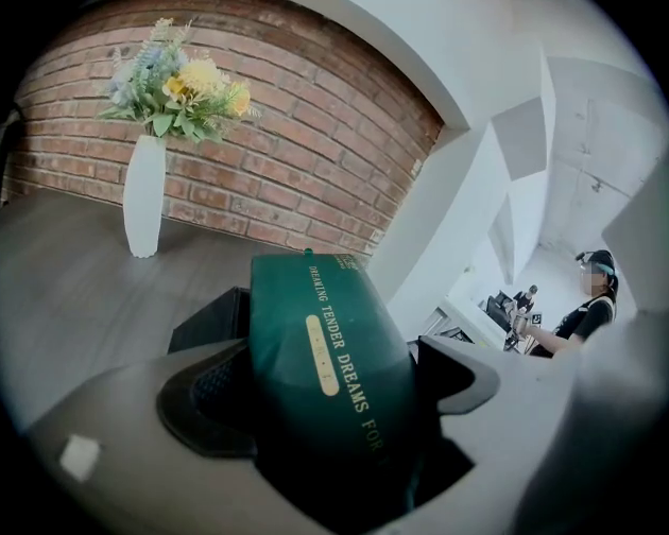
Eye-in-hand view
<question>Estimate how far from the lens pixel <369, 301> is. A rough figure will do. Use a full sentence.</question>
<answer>Pixel <369, 301> appears at a camera distance of 10 cm.</answer>
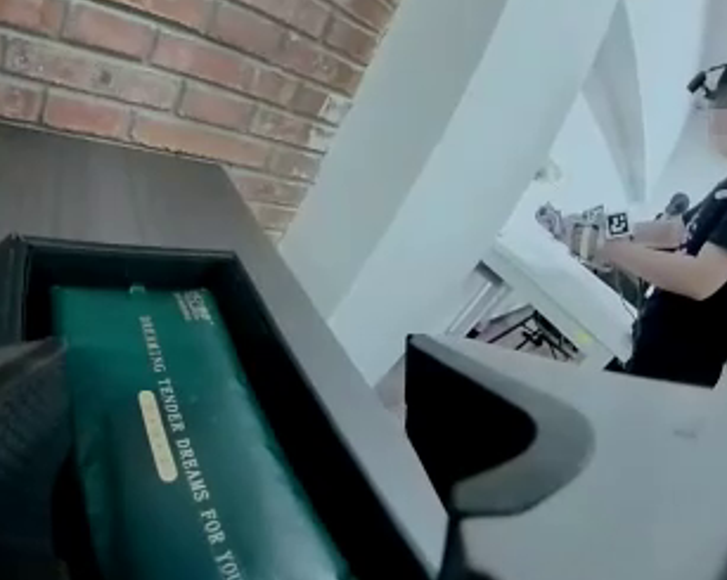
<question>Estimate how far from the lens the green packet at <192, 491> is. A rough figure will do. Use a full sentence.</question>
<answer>The green packet at <192, 491> appears at a camera distance of 11 cm.</answer>
